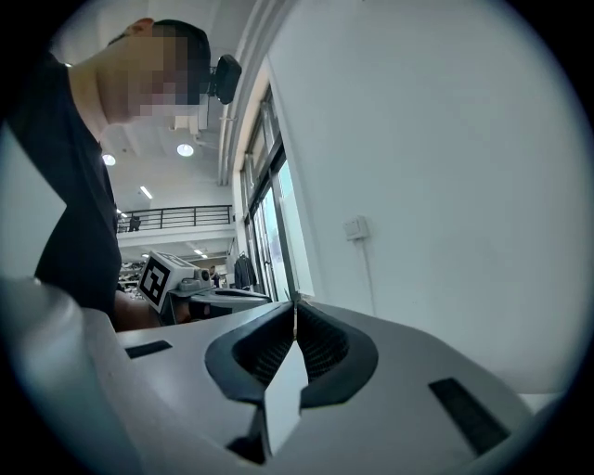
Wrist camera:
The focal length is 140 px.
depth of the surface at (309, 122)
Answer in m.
0.722

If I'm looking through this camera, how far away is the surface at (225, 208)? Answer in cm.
448.3

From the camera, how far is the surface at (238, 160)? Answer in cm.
389.8

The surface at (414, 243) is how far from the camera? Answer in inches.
13.7

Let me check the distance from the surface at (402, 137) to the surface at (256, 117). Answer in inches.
144.7

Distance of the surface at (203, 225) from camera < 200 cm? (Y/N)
N

